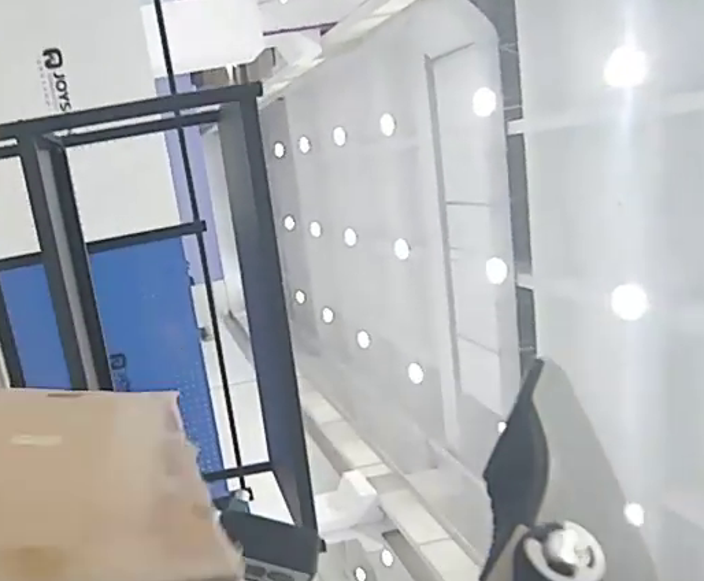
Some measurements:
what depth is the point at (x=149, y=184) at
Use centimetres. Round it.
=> Approximately 306 centimetres.
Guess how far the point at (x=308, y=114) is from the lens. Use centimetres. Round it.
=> Depth: 709 centimetres.
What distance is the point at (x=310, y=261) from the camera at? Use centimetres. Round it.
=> I'd say 729 centimetres.
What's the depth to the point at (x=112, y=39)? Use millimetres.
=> Roughly 2814 millimetres.
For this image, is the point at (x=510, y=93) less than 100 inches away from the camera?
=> nope
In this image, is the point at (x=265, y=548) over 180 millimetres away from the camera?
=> yep
